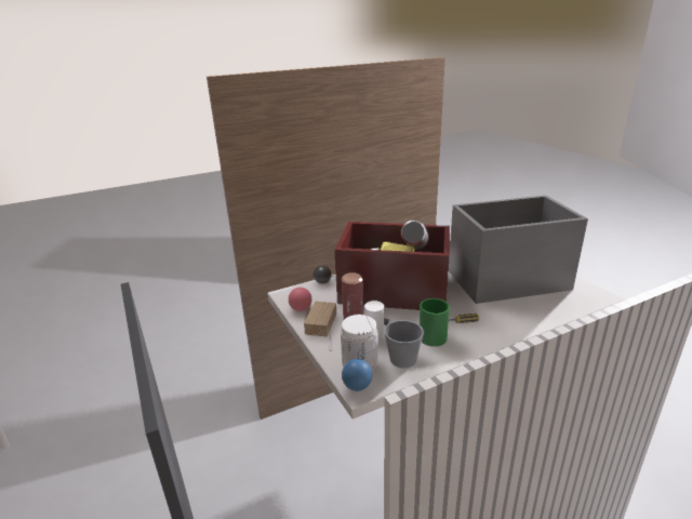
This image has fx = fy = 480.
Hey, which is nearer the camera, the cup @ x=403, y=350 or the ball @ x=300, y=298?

The cup

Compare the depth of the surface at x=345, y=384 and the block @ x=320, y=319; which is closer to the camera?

The surface at x=345, y=384

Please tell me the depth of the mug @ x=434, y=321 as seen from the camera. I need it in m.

1.12m

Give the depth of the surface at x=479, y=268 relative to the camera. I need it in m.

1.27m

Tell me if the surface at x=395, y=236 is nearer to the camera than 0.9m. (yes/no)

No

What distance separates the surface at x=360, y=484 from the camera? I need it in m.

1.74m

